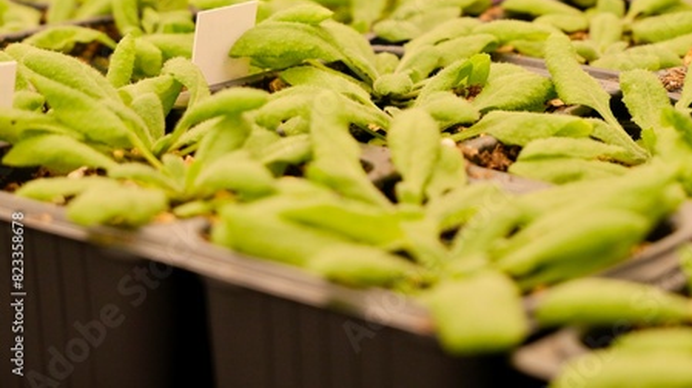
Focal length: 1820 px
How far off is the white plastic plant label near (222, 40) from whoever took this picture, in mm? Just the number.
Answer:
476
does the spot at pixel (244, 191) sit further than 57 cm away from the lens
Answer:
No.
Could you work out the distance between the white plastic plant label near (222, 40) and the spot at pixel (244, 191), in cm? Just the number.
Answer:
8
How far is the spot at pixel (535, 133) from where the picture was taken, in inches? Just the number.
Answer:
17
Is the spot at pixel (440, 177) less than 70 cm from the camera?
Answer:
Yes.
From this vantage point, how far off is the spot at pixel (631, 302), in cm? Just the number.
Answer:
36
